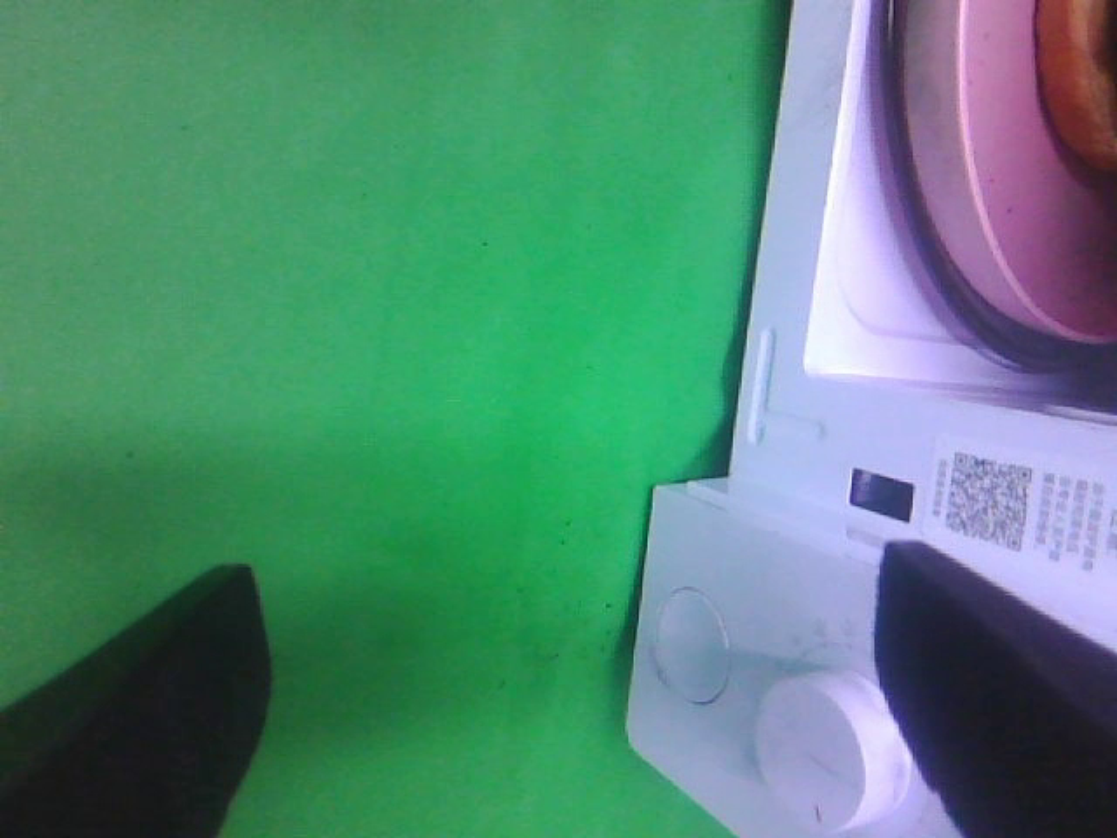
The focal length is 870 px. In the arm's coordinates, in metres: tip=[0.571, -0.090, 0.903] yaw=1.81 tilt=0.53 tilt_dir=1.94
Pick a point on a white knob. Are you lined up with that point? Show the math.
White knob: pixel (836, 742)
Spot straight below the gripper: (271, 355)
Offset right in the image ≈ 0.096 m
Offset up in the image ≈ -0.079 m
Image right, in the arm's axes = (cos(yaw), sin(yaw)) = (cos(1.81), sin(1.81)) = (-0.237, 0.972)
Image up, in the arm's axes = (-sin(yaw), cos(yaw)) = (-0.972, -0.237)
Move = offset right · image right + offset up · image up = 0.096 · (-0.237, 0.972) + (-0.079) · (-0.972, -0.237) = (0.054, 0.112) m
Goal = tip + move = (0.571, -0.090) + (0.054, 0.112) = (0.625, 0.022) m
Distance to move = √(0.054² + 0.112²) = 0.124 m
Lined up (within 0.02 m)? 0.124 ≥ 0.02, so no
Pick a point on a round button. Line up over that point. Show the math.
Round button: pixel (690, 643)
Spot straight below the gripper: (271, 355)
Offset right in the image ≈ 0.109 m
Offset up in the image ≈ -0.097 m
Image right, in the arm's axes = (cos(yaw), sin(yaw)) = (cos(1.81), sin(1.81)) = (-0.237, 0.972)
Image up, in the arm's axes = (-sin(yaw), cos(yaw)) = (-0.972, -0.237)
Move = offset right · image right + offset up · image up = 0.109 · (-0.237, 0.972) + (-0.097) · (-0.972, -0.237) = (0.068, 0.129) m
Goal = tip + move = (0.571, -0.090) + (0.068, 0.129) = (0.639, 0.039) m
Distance to move = √(0.068² + 0.129²) = 0.146 m
Lined up before moving (within 0.02 m)? 0.146 ≥ 0.02, so no
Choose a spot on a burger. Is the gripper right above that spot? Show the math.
Burger: pixel (1082, 68)
Spot straight below the gripper: (271, 355)
Offset right in the image ≈ 0.251 m
Offset up in the image ≈ 0.082 m
Image right, in the arm's axes = (cos(yaw), sin(yaw)) = (cos(1.81), sin(1.81)) = (-0.237, 0.972)
Image up, in the arm's axes = (-sin(yaw), cos(yaw)) = (-0.972, -0.237)
Move = offset right · image right + offset up · image up = 0.251 · (-0.237, 0.972) + 0.082 · (-0.972, -0.237) = (-0.139, 0.225) m
Goal = tip + move = (0.571, -0.090) + (-0.139, 0.225) = (0.432, 0.135) m
Distance to move = √((-0.139)² + 0.225²) = 0.264 m
Lined up (within 0.02 m)? 0.264 ≥ 0.02, so no
